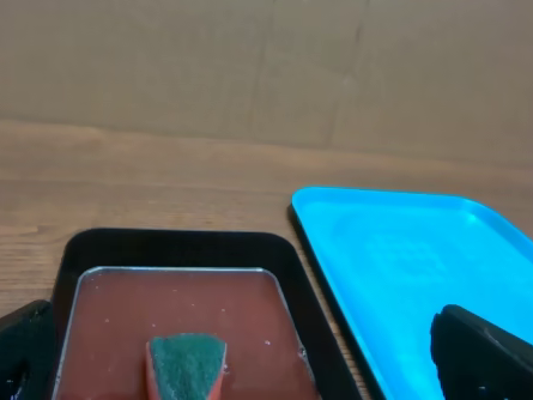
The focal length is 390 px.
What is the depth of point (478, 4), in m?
0.602
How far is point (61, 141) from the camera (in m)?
0.520
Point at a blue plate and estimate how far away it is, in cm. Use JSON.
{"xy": [418, 252], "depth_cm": 44.3}
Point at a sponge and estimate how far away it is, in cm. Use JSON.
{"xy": [185, 356], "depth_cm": 24.5}
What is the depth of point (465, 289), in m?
0.399
